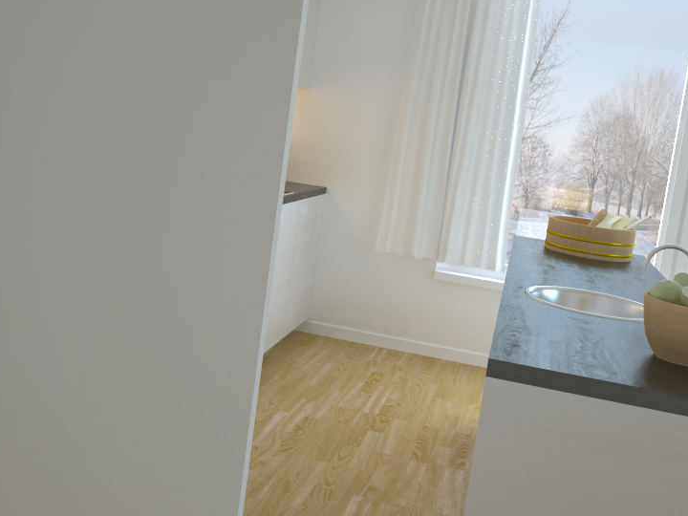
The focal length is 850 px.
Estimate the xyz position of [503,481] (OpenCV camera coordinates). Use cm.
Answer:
(34, 47, 183)

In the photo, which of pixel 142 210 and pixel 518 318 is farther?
pixel 518 318

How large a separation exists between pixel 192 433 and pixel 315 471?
253 cm

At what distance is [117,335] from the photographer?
3.25ft

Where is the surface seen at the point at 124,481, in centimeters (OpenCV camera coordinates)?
(-26, 26, 101)

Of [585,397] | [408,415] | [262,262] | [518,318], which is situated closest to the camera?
[262,262]

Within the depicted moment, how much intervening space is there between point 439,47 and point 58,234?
4.30 meters

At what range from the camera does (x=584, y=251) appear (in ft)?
12.0

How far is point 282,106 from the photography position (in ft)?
2.98

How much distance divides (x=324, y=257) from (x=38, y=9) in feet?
14.7

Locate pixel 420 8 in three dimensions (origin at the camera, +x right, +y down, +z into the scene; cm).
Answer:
(46, -150, 501)

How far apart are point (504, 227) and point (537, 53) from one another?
107 cm

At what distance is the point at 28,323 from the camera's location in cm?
101

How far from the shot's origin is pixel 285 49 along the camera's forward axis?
901mm

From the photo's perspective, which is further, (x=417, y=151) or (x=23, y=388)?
(x=417, y=151)

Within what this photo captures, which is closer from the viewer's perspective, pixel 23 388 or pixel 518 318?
pixel 23 388

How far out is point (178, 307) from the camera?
97 cm

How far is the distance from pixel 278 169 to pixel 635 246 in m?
4.54

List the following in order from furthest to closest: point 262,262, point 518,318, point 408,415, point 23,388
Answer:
1. point 408,415
2. point 518,318
3. point 23,388
4. point 262,262

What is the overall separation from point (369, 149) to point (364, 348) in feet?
4.07

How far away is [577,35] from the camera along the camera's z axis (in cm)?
499

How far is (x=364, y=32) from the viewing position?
16.9ft

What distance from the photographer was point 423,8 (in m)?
5.00
